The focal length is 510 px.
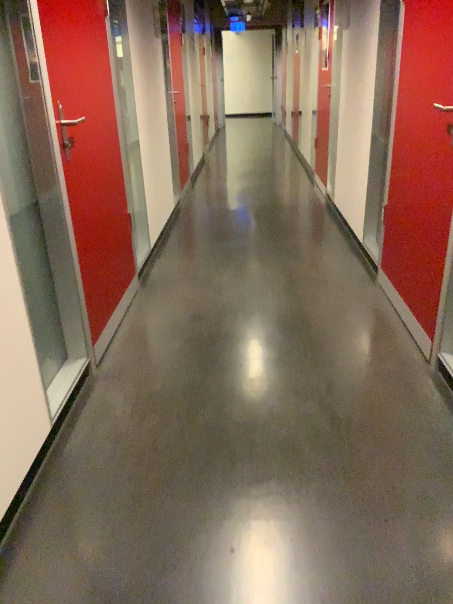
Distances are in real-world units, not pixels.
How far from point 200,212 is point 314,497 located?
11.7 feet

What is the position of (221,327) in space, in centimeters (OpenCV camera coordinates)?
(-2, 17, 263)

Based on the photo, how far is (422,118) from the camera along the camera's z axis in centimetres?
222

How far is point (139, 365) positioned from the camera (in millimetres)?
2326

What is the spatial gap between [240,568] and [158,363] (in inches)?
44.5

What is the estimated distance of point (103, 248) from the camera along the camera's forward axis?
2484 millimetres

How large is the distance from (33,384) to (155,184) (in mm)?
2639

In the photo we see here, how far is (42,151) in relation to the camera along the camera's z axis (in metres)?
1.85

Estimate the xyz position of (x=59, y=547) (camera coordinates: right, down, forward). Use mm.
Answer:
(-473, 716, 1435)

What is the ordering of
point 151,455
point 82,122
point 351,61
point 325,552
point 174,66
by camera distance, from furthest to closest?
point 174,66 → point 351,61 → point 82,122 → point 151,455 → point 325,552

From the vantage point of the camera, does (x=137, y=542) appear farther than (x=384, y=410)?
No

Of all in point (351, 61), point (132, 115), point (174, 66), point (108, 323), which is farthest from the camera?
point (174, 66)

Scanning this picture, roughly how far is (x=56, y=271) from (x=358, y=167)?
2.45 metres

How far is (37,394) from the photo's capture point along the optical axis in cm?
165

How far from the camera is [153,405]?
2.04 metres

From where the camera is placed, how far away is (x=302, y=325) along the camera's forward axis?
263 centimetres

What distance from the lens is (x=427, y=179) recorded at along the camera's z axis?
220 centimetres

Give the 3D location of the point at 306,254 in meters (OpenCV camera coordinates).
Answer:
(0.58, -0.29, 3.62)

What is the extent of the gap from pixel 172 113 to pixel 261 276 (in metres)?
2.15

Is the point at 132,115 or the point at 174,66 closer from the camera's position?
the point at 132,115

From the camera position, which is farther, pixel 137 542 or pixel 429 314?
pixel 429 314

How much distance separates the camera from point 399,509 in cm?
151

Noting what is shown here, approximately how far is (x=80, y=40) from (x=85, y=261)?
947mm
